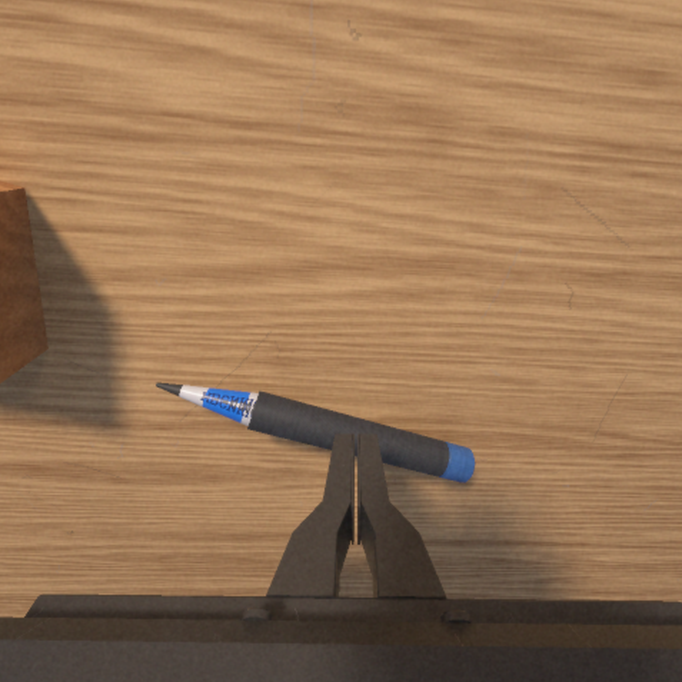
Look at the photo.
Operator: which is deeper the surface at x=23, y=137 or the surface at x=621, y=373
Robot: The surface at x=621, y=373.
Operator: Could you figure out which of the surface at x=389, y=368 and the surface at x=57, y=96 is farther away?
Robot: The surface at x=389, y=368.
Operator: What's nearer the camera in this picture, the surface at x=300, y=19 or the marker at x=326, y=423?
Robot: The surface at x=300, y=19.
